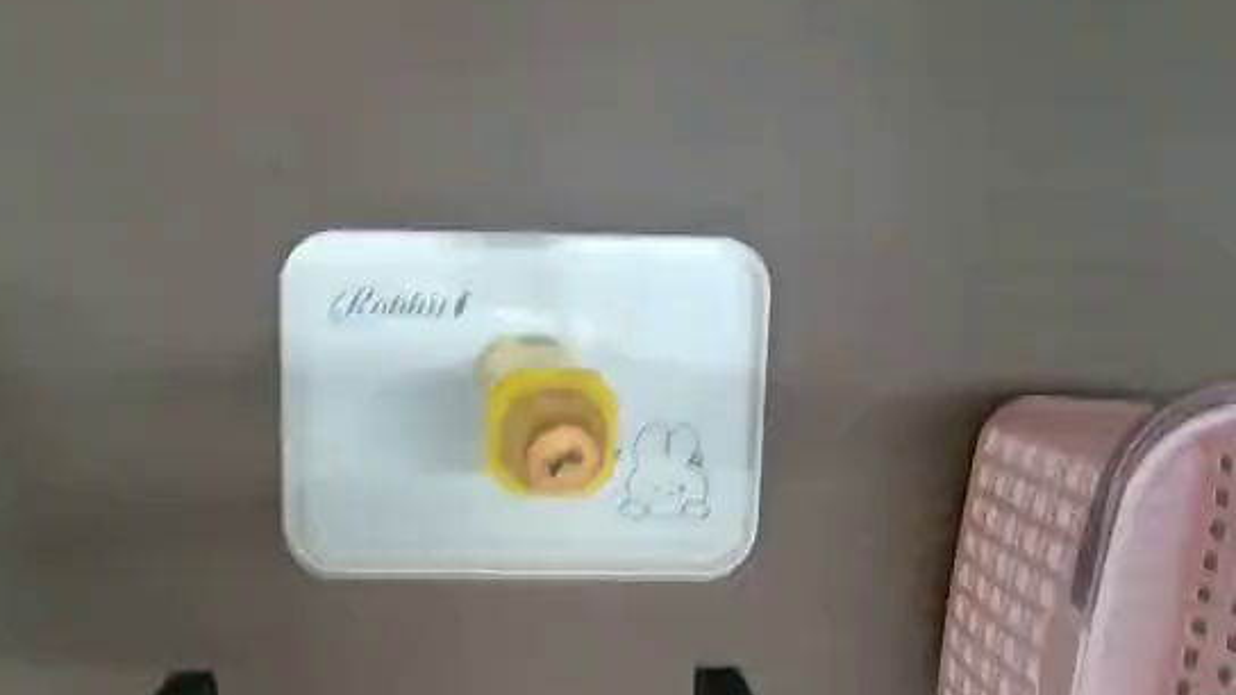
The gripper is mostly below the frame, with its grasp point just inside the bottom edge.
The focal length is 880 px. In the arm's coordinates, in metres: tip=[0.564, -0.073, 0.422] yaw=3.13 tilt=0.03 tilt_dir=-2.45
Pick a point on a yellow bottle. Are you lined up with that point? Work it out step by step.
Yellow bottle: at (550, 412)
Spot straight below the gripper: (483, 438)
Gap right in the picture: about 0.029 m
Gap up in the picture: about 0.016 m
Picture right, in the arm's axes = (cos(yaw), sin(yaw)) = (cos(3.13), sin(3.13)) = (-1.000, 0.012)
Picture up, in the arm's axes = (-sin(yaw), cos(yaw)) = (-0.012, -1.000)
Move = gap right * picture right + gap up * picture up = 0.029 * (-1.000, 0.012) + 0.016 * (-0.012, -1.000) = (-0.029, -0.016) m
Goal = tip + move = (0.564, -0.073) + (-0.029, -0.016) = (0.535, -0.089) m
Length of the move = sqrt((-0.029)^2 + (-0.016)^2) = 0.033 m
Lined up (within 0.02 m)? 0.033 >= 0.02, so no
